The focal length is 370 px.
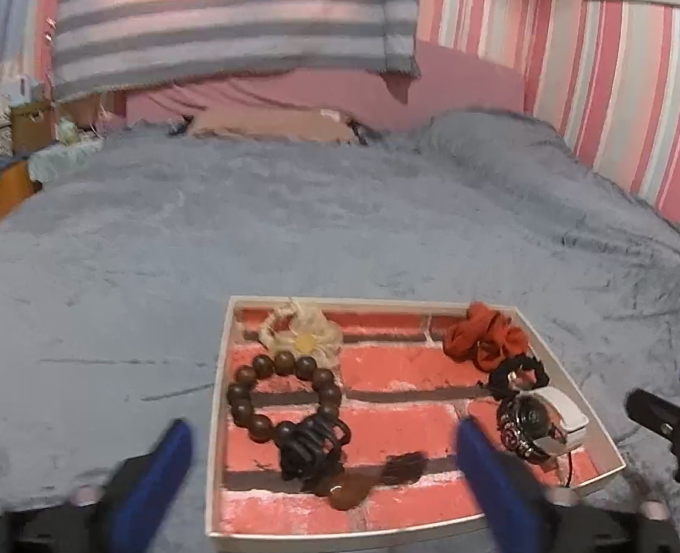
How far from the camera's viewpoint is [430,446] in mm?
271

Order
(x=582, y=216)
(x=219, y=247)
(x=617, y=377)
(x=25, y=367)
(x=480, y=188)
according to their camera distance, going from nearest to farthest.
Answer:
(x=25, y=367)
(x=617, y=377)
(x=219, y=247)
(x=582, y=216)
(x=480, y=188)

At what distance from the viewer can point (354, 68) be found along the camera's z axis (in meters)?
1.547

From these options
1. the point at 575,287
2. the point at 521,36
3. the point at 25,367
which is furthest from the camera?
the point at 521,36

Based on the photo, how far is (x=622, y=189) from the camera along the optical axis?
1.059m

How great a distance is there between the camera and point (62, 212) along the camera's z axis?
57.7 cm

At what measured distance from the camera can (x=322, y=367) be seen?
0.325 metres

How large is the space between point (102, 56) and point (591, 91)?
222.4 cm

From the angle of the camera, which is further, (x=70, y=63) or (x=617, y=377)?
(x=70, y=63)

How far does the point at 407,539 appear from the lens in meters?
0.186

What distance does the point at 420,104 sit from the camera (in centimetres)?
165.7

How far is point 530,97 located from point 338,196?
1.629m

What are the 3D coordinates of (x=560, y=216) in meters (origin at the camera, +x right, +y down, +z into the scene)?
(0.538, -0.159, 0.789)

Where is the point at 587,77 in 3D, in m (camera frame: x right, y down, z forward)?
(1.150, -0.956, 1.264)

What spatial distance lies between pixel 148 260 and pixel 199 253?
0.073 metres

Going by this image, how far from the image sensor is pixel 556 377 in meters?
0.335

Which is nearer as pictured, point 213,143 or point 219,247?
point 219,247

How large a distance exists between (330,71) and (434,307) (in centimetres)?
150.6

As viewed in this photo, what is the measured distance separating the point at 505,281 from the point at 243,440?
47.4 cm

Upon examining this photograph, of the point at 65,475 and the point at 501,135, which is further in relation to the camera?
the point at 501,135

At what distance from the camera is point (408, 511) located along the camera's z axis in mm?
217

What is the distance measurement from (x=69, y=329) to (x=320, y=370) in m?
0.273

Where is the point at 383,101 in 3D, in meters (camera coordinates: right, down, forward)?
(0.212, -0.837, 1.632)
